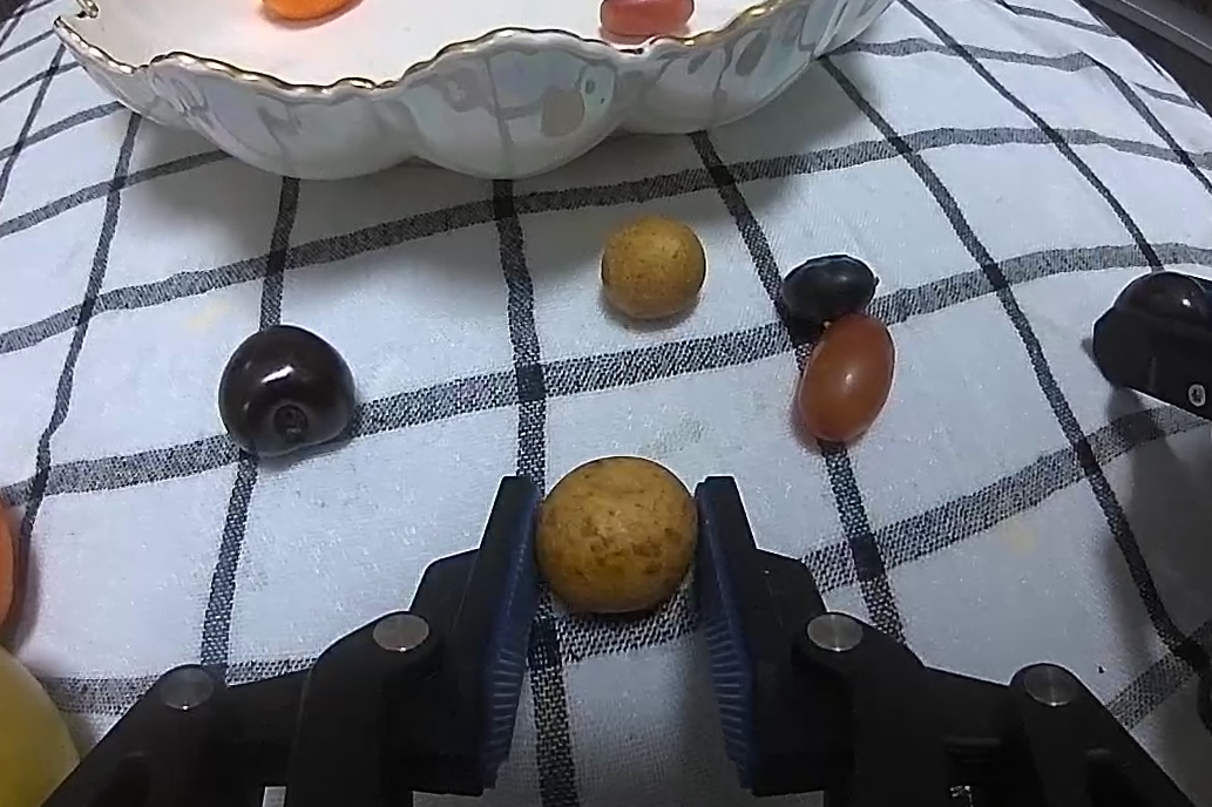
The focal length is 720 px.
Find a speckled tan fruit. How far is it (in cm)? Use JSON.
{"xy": [616, 533], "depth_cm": 10.4}
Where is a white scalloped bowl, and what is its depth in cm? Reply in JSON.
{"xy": [508, 104], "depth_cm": 12.6}
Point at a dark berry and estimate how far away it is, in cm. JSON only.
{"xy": [827, 289], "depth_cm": 15.0}
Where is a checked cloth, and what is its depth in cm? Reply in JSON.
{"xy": [414, 245], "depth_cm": 17.6}
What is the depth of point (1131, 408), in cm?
14.3
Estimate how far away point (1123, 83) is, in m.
0.216
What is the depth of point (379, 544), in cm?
12.7
